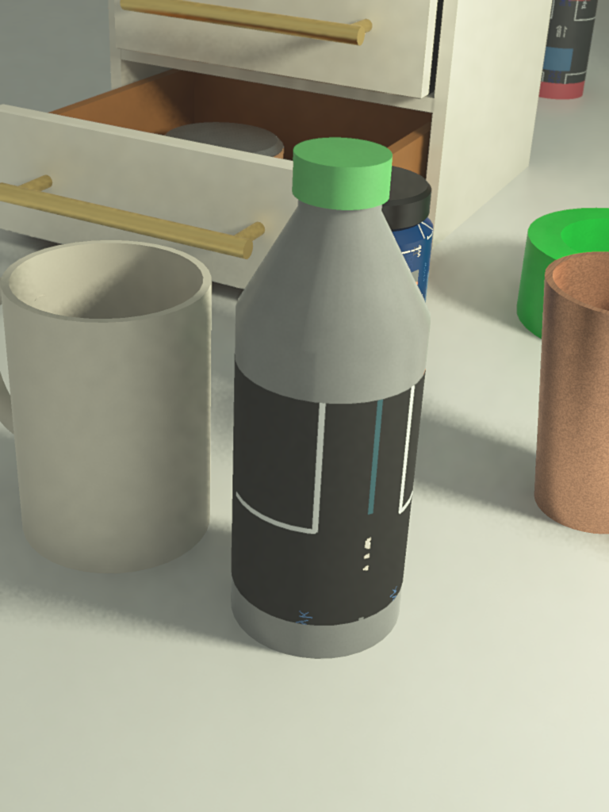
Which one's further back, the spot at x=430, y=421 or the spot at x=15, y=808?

the spot at x=430, y=421

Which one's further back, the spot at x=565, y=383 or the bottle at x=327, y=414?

the spot at x=565, y=383

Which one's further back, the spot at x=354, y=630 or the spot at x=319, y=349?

the spot at x=354, y=630

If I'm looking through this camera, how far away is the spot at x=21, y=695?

384 millimeters

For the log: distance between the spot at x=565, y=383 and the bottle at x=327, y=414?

134 millimeters

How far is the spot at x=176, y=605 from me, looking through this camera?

428 millimeters

